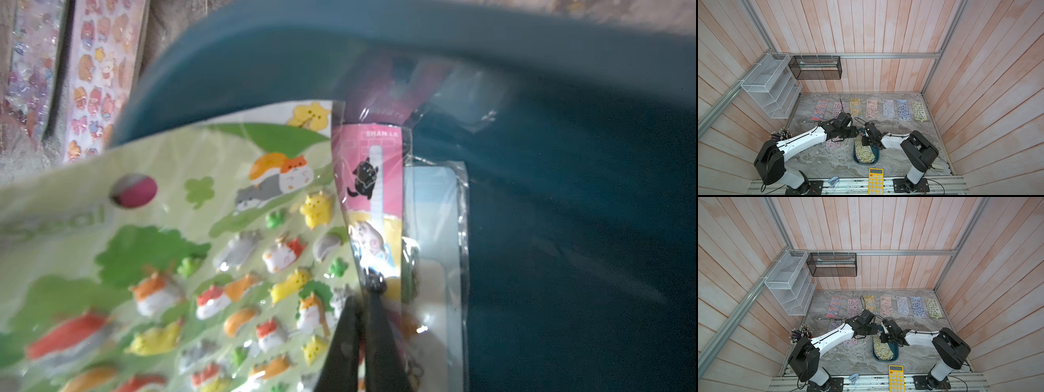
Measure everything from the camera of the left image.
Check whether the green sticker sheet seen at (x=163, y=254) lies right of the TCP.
nope
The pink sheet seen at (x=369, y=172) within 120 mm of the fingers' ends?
yep
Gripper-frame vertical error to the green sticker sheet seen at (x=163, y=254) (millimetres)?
up 35 mm
